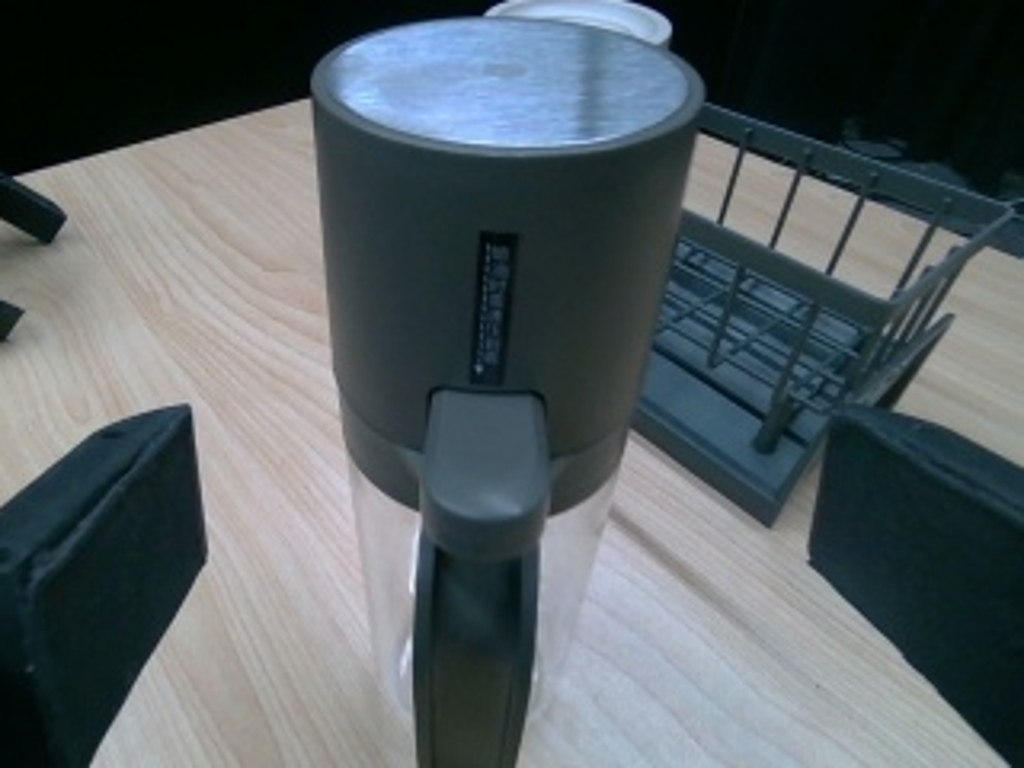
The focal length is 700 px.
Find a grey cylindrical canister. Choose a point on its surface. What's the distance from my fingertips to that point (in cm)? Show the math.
Where the fingertips would meet: pixel (492, 424), depth ≈ 11.2 cm
Grey cylindrical canister: pixel (507, 126), depth ≈ 8.7 cm
Ahead = object depth - fingertip depth = 8.7 - 11.2 = -2.5 cm
Right of the fingertips ≈ 0.0 cm
Down from the fingertips ≈ -3.9 cm
Distance = sqrt(ahead^2 + right^2 + down^2) = sqrt((-2.5)^2 + 0.0^2 + (-3.9)^2) = 4.6 cm
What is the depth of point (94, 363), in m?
0.334
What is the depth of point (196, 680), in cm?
22.1
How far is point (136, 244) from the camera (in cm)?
41.3
